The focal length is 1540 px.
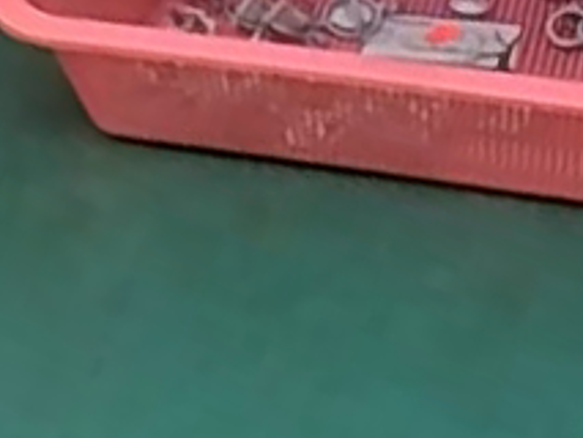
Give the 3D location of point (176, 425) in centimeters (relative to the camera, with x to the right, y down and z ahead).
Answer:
(-3.9, 7.1, 54.0)

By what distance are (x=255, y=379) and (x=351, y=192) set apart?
0.102 meters

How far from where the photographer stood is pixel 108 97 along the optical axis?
0.645m

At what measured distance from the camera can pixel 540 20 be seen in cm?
68.8

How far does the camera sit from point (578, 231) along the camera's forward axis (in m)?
0.597

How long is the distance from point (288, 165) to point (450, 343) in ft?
0.384

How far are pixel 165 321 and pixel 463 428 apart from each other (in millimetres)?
119

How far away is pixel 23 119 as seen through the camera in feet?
2.137

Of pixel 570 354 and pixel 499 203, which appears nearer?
pixel 570 354

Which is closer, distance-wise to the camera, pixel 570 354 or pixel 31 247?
pixel 570 354

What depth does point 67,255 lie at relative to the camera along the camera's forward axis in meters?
0.599

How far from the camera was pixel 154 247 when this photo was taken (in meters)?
0.601

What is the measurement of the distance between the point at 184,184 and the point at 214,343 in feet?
0.287

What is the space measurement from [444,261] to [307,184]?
0.231ft

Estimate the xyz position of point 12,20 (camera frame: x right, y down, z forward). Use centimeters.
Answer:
(-10.4, -7.4, 58.4)

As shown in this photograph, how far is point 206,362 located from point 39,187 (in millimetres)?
115

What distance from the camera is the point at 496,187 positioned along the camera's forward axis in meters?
0.610

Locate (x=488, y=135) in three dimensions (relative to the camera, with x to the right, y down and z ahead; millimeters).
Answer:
(78, -33, 606)

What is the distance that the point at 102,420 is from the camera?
545mm

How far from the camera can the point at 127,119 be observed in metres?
0.643
